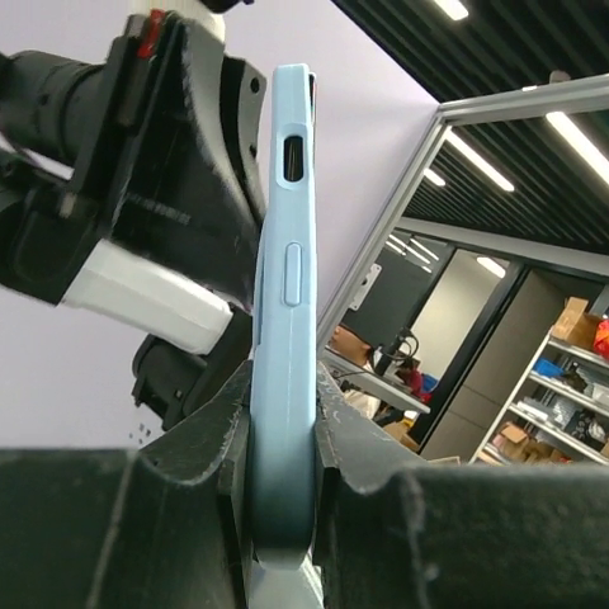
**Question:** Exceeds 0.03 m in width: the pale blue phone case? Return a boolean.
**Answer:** False

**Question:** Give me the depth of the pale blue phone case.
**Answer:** 0.10 m

